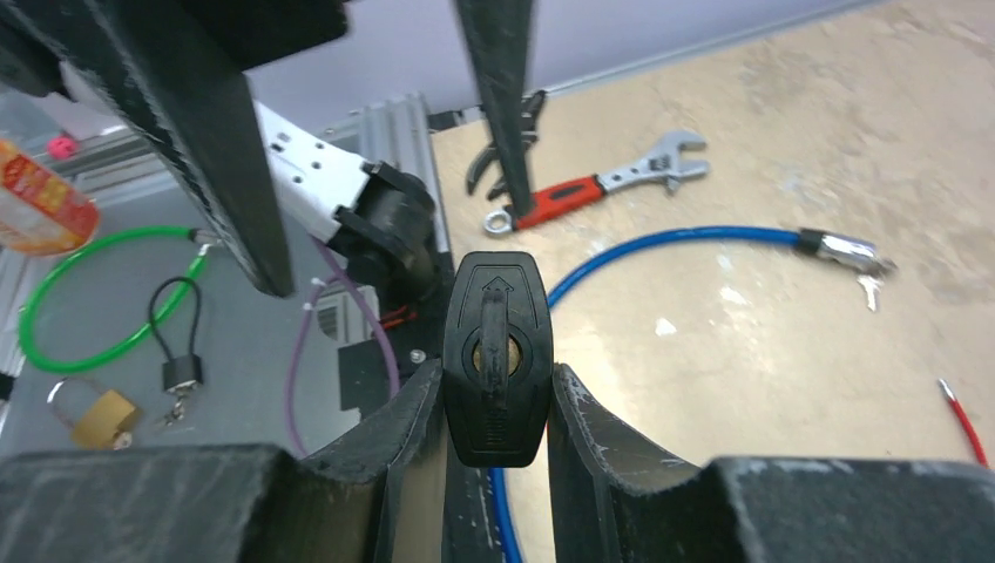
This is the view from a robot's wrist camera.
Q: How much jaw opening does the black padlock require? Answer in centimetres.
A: 2.9 cm
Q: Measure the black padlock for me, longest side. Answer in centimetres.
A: 5.6 cm
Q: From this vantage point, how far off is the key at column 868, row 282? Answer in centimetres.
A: 45.1 cm
